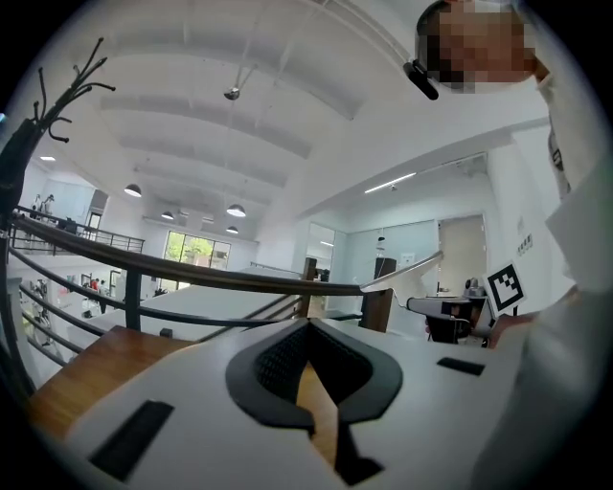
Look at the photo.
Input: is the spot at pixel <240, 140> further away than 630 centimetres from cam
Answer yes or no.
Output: no
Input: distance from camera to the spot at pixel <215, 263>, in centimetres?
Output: 581.2 centimetres
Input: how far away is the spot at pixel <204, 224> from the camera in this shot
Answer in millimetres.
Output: 5382 millimetres
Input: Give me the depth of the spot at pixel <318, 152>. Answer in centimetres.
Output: 261.4 centimetres
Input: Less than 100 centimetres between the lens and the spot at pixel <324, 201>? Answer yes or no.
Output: no
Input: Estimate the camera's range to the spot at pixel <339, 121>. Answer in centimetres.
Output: 204.2 centimetres
